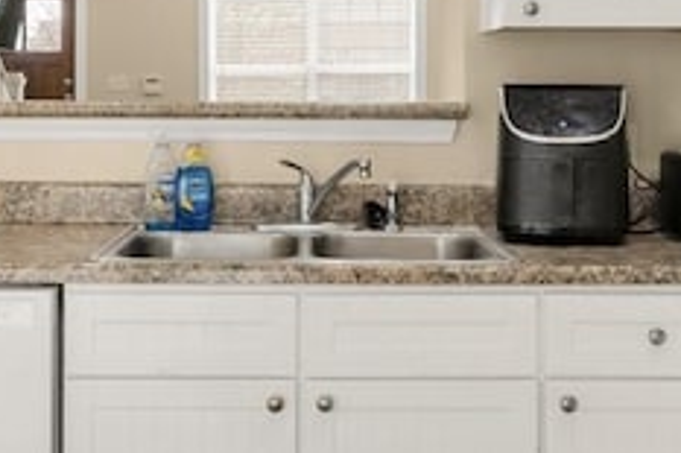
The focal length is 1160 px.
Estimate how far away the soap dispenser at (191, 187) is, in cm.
266.6
